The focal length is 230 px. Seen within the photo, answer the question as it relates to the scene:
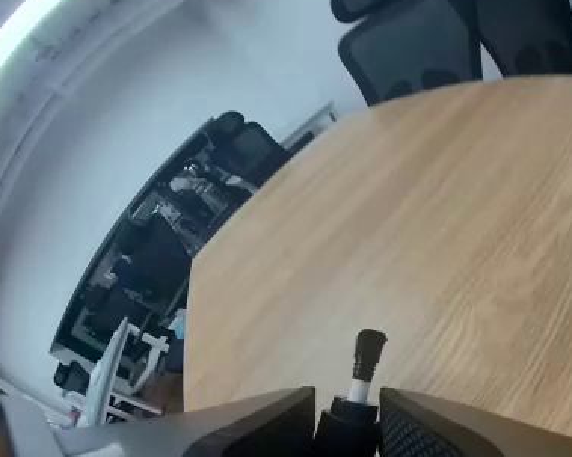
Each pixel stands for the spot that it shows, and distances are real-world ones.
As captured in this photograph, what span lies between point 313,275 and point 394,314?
121 mm

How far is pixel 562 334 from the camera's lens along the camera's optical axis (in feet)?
0.189

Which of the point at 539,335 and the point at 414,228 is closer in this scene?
the point at 539,335

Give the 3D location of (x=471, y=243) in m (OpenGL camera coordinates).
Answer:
(0.148, -0.005, -0.147)

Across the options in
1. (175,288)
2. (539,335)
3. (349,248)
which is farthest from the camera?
(175,288)

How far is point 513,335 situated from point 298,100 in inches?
83.75

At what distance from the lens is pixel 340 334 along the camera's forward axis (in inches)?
6.84

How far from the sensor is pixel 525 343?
7.1cm

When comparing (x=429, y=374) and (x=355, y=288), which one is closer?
(x=429, y=374)

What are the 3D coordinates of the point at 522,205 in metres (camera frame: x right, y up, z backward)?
(0.195, 0.034, -0.132)

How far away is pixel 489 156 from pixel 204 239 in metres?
2.485

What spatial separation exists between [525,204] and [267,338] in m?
0.288

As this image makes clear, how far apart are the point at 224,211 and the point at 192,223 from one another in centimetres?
33.9

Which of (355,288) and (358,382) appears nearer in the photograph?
(358,382)

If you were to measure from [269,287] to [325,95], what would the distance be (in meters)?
1.659

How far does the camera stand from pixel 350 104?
1.448 m

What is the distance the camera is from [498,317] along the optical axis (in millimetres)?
94

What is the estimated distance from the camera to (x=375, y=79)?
687 millimetres

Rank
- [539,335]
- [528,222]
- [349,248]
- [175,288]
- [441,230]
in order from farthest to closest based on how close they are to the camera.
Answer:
[175,288] → [349,248] → [441,230] → [528,222] → [539,335]

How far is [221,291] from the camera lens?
41.0cm

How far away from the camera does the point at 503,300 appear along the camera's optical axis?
99 millimetres

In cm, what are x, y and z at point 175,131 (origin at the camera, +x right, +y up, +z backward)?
(-97.9, 86.0, -204.3)

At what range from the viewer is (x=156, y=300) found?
106.8cm
